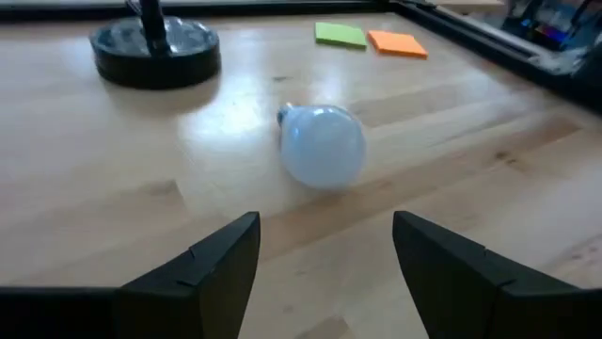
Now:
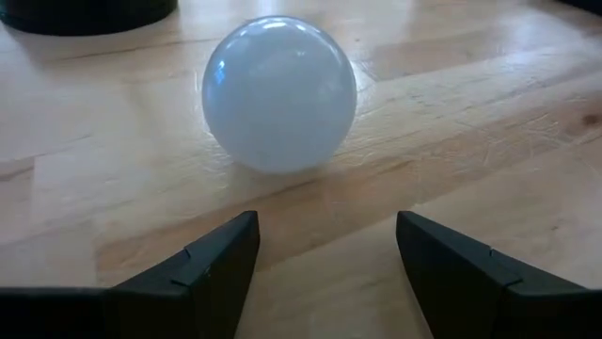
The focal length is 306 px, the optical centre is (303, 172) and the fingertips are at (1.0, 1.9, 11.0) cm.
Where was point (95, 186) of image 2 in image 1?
[214, 196]
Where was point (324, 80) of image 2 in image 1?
[349, 140]
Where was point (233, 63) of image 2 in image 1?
[304, 132]
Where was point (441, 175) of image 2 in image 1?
[409, 190]
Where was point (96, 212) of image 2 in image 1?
[219, 210]
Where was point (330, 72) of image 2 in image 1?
[352, 135]
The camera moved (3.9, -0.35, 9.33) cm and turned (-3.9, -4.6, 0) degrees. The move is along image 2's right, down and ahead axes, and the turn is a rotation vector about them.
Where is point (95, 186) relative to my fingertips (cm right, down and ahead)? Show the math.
In image 1: (214, 196)
Lens distortion: small
With the camera's turn undone = (214, 196) rotated by (3.9, 4.6, 0) degrees = (240, 175)
Parallax in x = 240 - 95 = 145 px
Pixels from centre = 240 - 303 = -63 px
Depth = (focal length · move right - pixels from centre · move ahead) / parallax = (306 · 3.9 - (-63) · 9.33) / 145 = (1193.4 - (-587.79)) / 145 = 1781.19 / 145 = 12.3 cm
Right of the camera = (x - centre x) · depth / focal length = (95 - 303) · 12.3 / 306 = -8.4 cm
Down from the camera = (y - centre y) · depth / focal length = (186 - 172) · 12.3 / 306 = 0.6 cm
Offset = (right, down, depth) - fingertips = (-8.4, 0.6, 12.3) - (1.0, 1.9, 11.0) = (-9.4, -1.3, 1.3) cm
Would closing now pinch that exact spot? no
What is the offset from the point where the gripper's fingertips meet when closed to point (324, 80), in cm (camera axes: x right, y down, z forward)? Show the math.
In image 1: (349, 140)
Lens distortion: small
With the camera's turn undone = (349, 140) rotated by (3.9, 4.6, 0) degrees = (375, 118)
Parallax in x = 375 - 324 = 51 px
Pixels from centre = 375 - 303 = 72 px
Depth = (focal length · move right - pixels from centre · move ahead) / parallax = (306 · 3.9 - 72 · 9.33) / 51 = (1193.4 - 671.76) / 51 = 521.64 / 51 = 10.2 cm
Right of the camera = (x - centre x) · depth / focal length = (324 - 303) · 10.2 / 306 = 0.7 cm
Down from the camera = (y - centre y) · depth / focal length = (80 - 172) · 10.2 / 306 = -3.1 cm
Offset = (right, down, depth) - fingertips = (0.7, -3.1, 10.2) - (1.0, 1.9, 11.0) = (-0.3, -5.0, -0.8) cm
Would closing now pinch that exact spot? no
